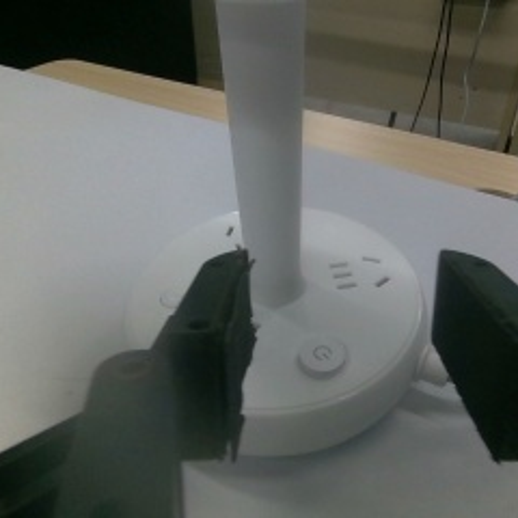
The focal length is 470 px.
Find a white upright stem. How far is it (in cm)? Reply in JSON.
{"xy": [262, 141], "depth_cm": 13.4}
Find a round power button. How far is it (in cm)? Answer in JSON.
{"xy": [320, 357], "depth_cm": 15.2}
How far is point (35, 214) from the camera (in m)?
0.273
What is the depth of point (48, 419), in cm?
17.2
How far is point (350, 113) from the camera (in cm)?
149.3
